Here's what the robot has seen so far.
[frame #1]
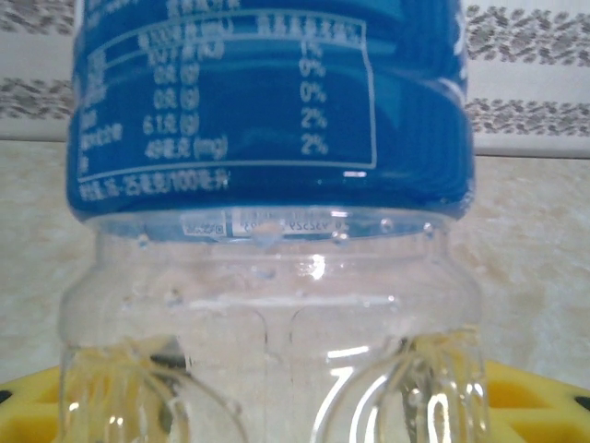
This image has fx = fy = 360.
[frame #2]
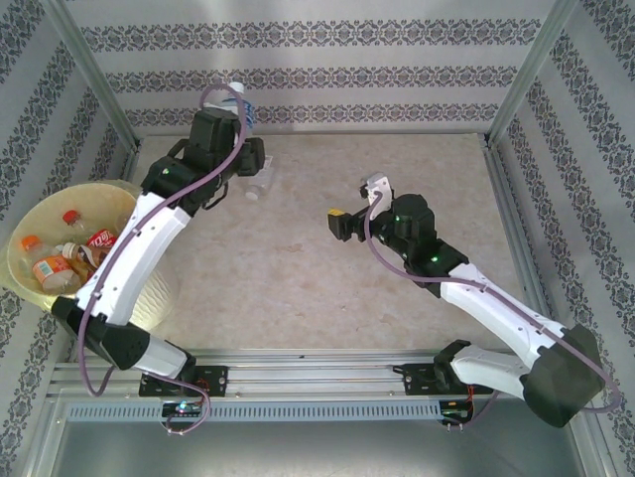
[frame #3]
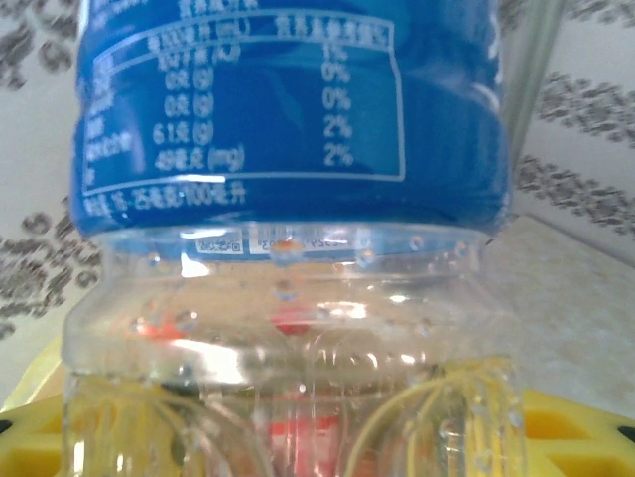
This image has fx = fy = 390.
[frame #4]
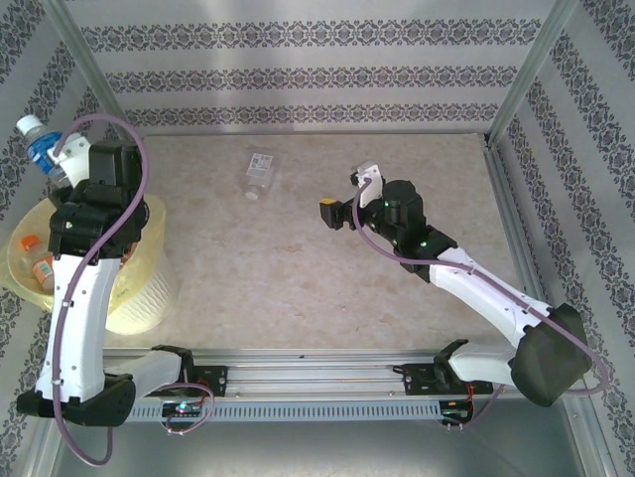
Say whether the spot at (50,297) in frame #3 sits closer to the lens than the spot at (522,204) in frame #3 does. yes
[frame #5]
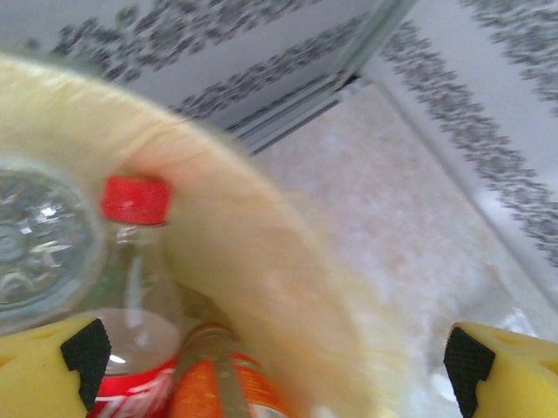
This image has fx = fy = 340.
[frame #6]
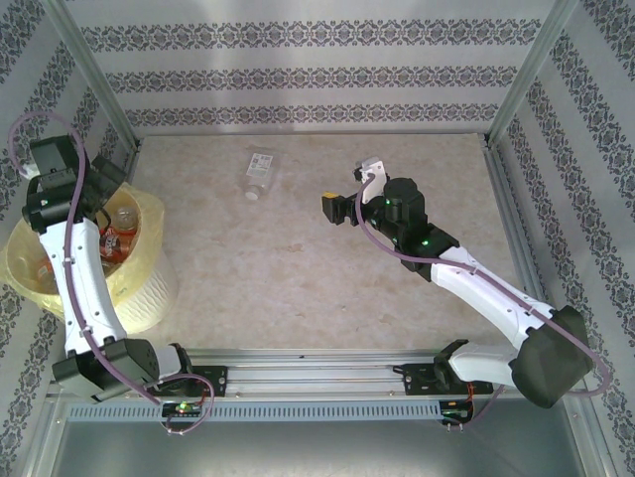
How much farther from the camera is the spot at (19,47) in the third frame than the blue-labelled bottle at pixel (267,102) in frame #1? 0.051 m
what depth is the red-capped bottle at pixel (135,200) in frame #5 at 0.153 m
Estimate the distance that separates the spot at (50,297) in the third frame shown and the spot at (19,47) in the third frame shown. 0.159 m
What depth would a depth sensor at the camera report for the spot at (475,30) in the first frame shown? 0.452 m
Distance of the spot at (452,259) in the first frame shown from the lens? 0.519 m
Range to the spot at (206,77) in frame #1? 0.142 m
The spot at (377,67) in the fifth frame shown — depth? 0.568 m
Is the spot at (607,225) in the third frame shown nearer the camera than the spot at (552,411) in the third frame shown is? no
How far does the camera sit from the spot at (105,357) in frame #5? 0.093 m
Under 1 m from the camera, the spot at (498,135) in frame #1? yes
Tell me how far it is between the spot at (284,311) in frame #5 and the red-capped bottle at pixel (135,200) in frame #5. 0.082 m
